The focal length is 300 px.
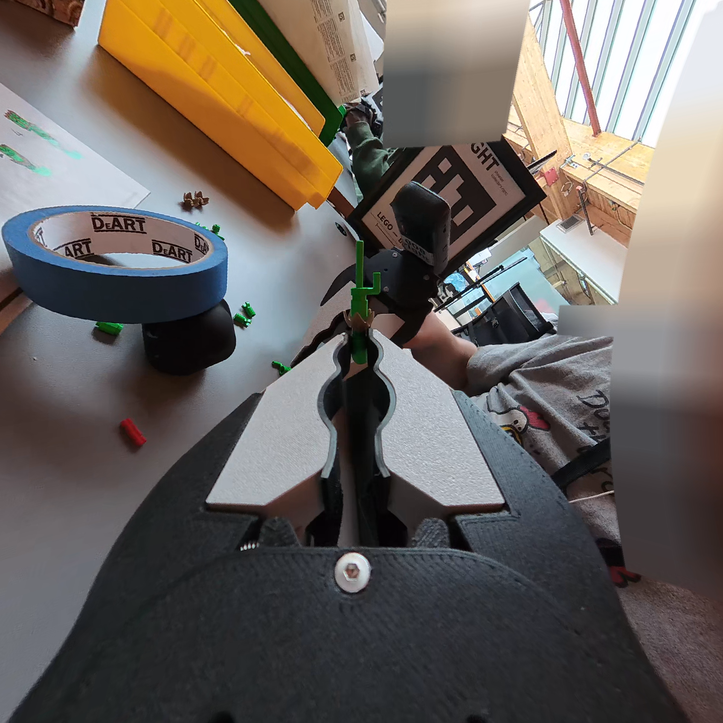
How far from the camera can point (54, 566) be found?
0.381 ft

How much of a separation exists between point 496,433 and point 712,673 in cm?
29.3

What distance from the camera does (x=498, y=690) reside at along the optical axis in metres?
0.039

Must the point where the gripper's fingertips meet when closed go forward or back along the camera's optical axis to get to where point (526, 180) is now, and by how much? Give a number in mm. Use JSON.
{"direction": "forward", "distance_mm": 403}

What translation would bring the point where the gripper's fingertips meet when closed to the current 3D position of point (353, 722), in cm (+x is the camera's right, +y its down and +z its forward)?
(0.0, 5.8, -11.6)

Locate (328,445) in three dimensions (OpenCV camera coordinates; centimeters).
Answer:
(-0.8, 2.2, 7.8)

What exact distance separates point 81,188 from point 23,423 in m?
0.177

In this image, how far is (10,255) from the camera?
0.132 meters

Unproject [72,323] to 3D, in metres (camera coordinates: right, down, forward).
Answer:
(-0.157, -0.021, 0.164)

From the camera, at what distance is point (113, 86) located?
30.2 cm

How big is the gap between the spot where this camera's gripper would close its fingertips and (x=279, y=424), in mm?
79

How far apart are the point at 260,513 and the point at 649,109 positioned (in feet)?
24.829

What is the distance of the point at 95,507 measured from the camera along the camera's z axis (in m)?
0.134

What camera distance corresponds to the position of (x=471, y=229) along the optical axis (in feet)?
2.031

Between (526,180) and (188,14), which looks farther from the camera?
(526,180)

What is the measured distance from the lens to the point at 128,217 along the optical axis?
0.625ft

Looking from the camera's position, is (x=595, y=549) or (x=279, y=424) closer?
(x=595, y=549)

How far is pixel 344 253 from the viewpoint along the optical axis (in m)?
0.581

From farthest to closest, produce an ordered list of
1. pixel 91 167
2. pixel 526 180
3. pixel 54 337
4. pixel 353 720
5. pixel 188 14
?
pixel 526 180 → pixel 188 14 → pixel 91 167 → pixel 54 337 → pixel 353 720

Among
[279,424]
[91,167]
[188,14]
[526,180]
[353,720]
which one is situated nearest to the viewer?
[353,720]

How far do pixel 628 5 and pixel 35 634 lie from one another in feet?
25.500

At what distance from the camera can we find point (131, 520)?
0.062 m

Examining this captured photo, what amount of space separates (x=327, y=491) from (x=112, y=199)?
283 millimetres

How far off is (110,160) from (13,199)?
3.97 inches

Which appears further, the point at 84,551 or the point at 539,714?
the point at 84,551

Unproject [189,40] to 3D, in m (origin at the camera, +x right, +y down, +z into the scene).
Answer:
(-0.183, -0.342, 0.323)

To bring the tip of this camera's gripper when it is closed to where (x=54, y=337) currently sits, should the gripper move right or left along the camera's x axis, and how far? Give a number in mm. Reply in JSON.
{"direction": "left", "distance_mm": 156}
